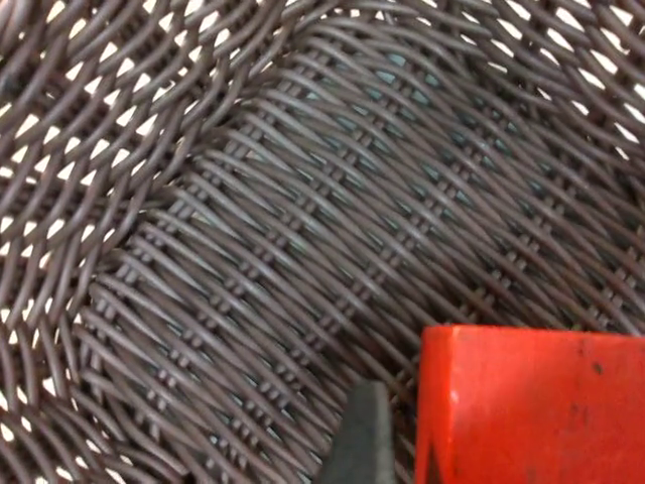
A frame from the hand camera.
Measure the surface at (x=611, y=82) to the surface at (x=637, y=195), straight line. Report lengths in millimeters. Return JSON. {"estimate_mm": 30}
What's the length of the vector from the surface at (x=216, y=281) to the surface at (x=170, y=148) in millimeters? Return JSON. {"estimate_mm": 36}
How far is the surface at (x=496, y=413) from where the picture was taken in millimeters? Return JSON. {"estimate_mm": 99}
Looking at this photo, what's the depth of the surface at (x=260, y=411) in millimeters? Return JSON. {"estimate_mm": 154}
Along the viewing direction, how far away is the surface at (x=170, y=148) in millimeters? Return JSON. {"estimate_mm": 160}
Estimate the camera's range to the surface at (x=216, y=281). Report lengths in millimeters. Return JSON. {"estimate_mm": 159}
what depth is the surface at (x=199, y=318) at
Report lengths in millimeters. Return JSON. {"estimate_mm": 158}
